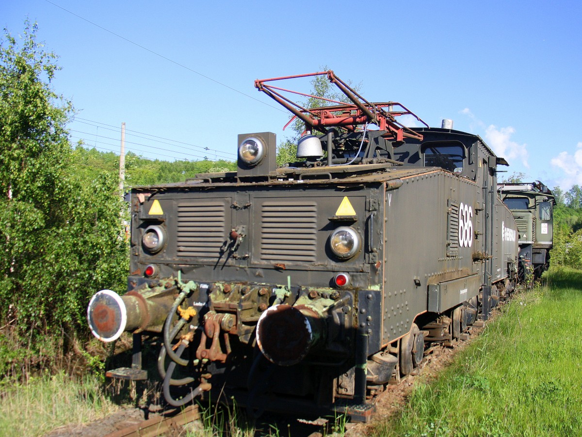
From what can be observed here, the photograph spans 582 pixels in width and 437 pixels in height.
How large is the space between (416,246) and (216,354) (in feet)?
7.04

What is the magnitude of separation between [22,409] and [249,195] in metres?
3.04

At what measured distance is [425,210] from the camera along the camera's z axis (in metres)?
5.59

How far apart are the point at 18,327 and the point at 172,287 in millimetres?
2905

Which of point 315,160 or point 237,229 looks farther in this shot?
point 315,160

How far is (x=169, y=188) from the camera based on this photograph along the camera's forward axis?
560 centimetres

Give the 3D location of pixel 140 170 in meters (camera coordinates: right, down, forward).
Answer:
(-7.46, -2.39, 27.84)

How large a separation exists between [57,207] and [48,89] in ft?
4.99

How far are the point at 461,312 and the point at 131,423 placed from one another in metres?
4.66

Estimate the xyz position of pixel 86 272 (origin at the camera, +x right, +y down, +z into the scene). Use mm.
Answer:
(-2628, 690, 7188)

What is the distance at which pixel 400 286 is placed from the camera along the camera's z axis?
16.2 ft

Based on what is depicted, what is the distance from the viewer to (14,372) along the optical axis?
6824 mm

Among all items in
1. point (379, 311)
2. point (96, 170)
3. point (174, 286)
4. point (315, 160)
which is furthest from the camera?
point (96, 170)

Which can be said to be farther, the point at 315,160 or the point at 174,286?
the point at 315,160

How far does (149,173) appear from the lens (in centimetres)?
3859

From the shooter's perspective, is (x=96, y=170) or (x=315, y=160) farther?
(x=96, y=170)

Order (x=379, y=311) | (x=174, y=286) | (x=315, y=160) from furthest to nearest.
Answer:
(x=315, y=160) > (x=174, y=286) > (x=379, y=311)

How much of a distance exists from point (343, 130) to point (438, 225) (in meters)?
2.67

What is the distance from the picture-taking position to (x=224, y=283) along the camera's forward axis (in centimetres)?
507

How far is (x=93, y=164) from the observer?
1426 cm

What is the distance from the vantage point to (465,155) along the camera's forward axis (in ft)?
26.8

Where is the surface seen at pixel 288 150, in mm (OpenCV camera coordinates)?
(-79, -2467, 20359)

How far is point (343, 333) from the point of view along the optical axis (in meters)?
4.41
